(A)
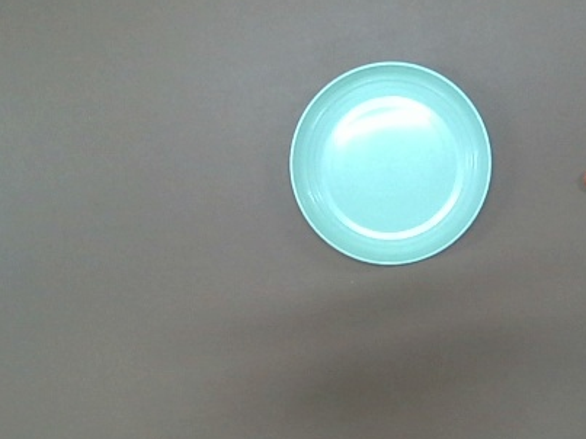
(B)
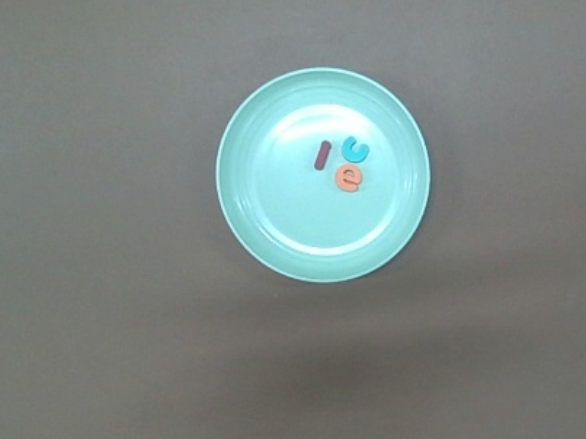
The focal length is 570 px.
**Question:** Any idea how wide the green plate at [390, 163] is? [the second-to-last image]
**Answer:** 199 mm

